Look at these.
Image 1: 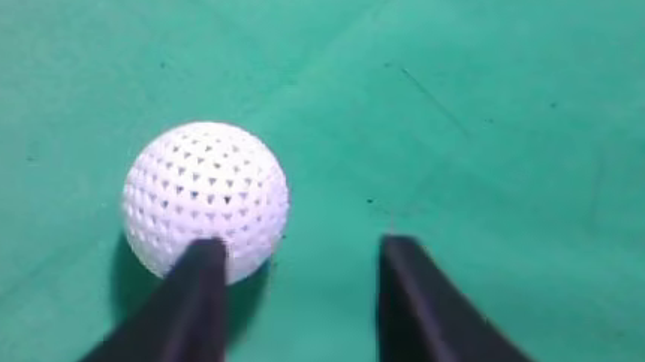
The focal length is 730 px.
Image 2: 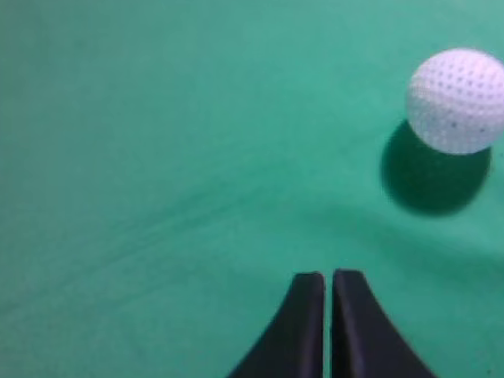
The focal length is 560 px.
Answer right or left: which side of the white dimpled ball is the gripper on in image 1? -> right
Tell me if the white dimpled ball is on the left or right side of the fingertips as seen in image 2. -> right
